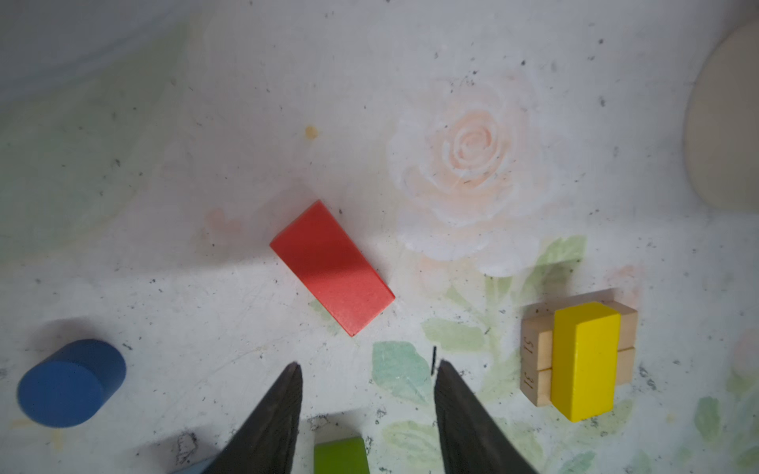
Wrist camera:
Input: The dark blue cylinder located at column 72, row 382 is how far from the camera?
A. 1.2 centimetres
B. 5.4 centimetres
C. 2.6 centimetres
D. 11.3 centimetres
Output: D.
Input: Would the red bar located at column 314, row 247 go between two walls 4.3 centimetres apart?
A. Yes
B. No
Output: A.
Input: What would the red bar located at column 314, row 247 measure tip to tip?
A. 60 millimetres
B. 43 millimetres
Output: A.
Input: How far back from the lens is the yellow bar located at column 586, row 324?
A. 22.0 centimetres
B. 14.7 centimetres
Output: B.
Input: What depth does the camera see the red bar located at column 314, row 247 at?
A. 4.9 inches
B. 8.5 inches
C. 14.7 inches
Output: A.
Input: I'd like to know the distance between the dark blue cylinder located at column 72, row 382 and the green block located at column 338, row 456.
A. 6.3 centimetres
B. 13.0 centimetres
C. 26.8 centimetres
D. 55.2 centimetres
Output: B.
